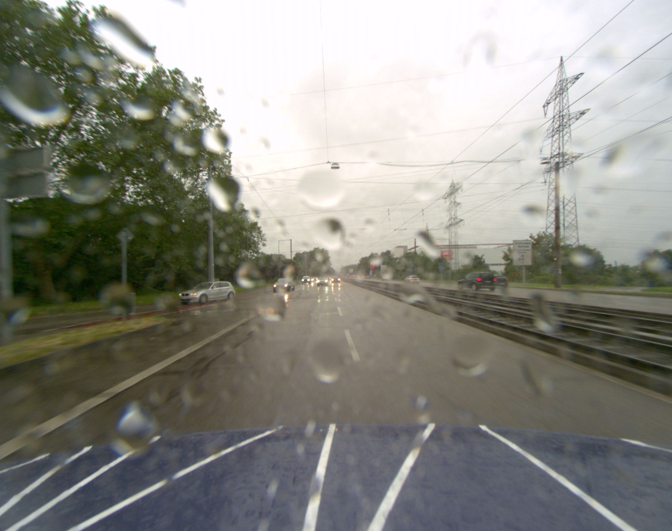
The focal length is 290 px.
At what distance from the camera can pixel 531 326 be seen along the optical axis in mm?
9340

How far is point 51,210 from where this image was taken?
15.1 m

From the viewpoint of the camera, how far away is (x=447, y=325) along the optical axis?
904 centimetres

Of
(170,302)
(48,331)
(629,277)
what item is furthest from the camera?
(629,277)

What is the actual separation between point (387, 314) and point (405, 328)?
10.1 ft

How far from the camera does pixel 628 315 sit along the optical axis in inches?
403

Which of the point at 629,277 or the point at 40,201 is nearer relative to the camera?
the point at 40,201

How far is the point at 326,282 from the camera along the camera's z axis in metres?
45.4

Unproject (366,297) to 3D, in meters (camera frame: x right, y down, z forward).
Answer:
(2.09, 2.26, 20.32)

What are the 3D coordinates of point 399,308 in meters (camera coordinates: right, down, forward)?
(2.98, 2.02, 13.71)

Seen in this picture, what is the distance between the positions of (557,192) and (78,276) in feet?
132

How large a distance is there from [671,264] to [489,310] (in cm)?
5055

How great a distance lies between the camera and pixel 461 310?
13.7 meters

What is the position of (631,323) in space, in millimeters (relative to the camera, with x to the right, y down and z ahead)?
(9327, 1849, 9271)

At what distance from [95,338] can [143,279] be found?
2471 cm

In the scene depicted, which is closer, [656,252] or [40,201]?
[40,201]

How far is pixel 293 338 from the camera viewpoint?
777cm

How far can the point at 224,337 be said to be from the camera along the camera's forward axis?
8.23 m

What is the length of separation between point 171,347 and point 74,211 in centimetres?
1469

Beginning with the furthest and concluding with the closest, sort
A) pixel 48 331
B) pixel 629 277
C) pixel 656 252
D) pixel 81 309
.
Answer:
1. pixel 656 252
2. pixel 629 277
3. pixel 81 309
4. pixel 48 331

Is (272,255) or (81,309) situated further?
(272,255)

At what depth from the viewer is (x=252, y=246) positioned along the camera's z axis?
4246 cm

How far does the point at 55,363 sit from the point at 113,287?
24.1m
